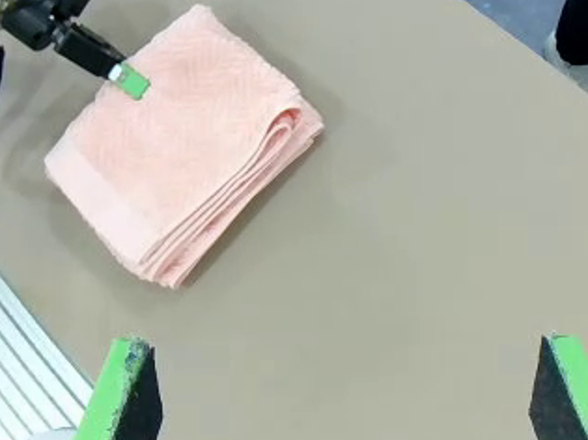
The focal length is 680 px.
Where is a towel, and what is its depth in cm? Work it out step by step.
Pixel: (191, 165)
Opposite edges: (95, 234), (262, 57)
Size in the image = sqrt((262 - 95)^2 + (234 - 57)^2) = 243 px
Physical size: about 25.2 cm
Distance = focal length * physical size / size in the image = 680 * 25.2 / 243 = 70.5 cm
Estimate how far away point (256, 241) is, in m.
0.712
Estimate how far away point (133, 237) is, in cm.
66.5
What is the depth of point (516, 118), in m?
0.708
